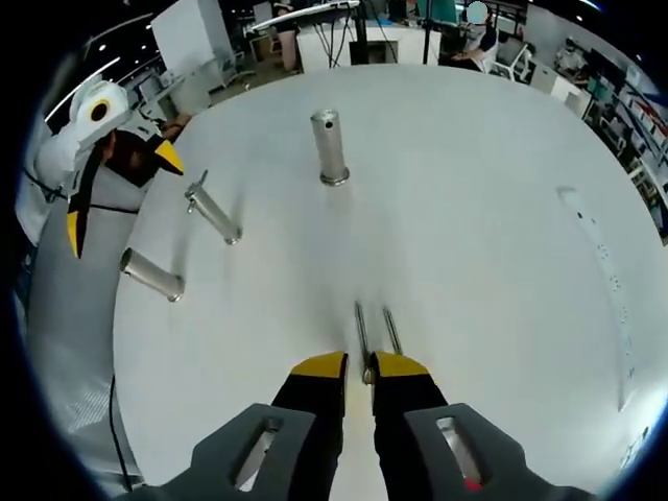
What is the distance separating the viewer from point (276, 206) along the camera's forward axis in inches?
7.20

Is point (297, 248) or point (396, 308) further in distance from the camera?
point (297, 248)

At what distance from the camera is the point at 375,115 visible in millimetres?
239

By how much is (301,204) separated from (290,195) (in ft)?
0.051

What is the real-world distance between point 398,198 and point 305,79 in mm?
379

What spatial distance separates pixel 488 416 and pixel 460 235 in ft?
0.443

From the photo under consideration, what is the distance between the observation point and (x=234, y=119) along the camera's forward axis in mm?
292

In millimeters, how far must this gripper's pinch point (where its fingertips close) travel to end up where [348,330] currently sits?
17

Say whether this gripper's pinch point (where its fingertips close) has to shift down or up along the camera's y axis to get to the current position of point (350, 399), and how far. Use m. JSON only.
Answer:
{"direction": "down", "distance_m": 0.024}

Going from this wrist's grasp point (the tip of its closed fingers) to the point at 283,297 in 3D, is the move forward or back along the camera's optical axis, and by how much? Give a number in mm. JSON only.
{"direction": "forward", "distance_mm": 19}

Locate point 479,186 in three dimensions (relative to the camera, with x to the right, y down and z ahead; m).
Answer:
(0.123, -0.065, 0.174)

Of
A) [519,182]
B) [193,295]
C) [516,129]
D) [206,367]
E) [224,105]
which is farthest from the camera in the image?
[224,105]

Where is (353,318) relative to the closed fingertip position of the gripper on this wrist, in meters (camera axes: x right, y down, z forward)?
(-0.001, -0.022, 0.009)

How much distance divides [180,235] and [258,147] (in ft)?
0.453

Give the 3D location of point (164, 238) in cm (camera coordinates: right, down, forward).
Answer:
(-20.9, -1.9, 18.7)

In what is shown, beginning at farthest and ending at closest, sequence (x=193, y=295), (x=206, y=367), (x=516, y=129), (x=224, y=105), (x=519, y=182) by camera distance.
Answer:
1. (x=224, y=105)
2. (x=516, y=129)
3. (x=519, y=182)
4. (x=193, y=295)
5. (x=206, y=367)

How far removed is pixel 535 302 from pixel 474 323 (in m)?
0.062

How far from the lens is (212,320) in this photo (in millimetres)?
141

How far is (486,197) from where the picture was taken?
167 mm

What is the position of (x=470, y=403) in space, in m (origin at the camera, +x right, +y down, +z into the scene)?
(0.077, 0.093, 0.100)

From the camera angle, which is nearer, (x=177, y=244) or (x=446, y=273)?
(x=446, y=273)

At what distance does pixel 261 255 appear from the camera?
162 mm

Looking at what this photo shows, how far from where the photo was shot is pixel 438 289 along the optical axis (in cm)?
13.7

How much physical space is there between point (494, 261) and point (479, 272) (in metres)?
0.018

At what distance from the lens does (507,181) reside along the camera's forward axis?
176 millimetres

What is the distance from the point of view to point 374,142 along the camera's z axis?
21.1cm

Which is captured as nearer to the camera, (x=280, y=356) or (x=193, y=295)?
(x=280, y=356)
